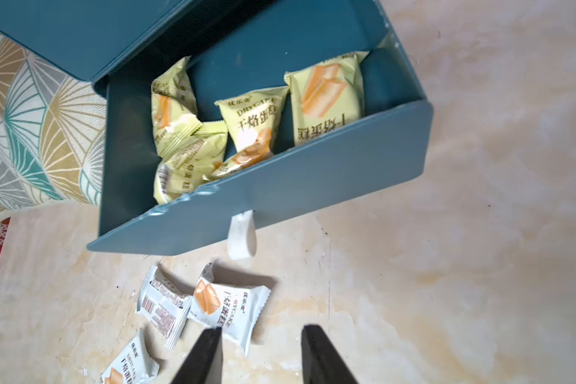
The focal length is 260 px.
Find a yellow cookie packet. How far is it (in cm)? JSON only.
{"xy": [172, 96], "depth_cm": 21.3}
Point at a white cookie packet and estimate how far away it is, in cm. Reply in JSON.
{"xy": [226, 307], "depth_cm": 24.1}
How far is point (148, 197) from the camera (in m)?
0.200
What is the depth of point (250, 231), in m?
0.138
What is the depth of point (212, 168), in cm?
18.9
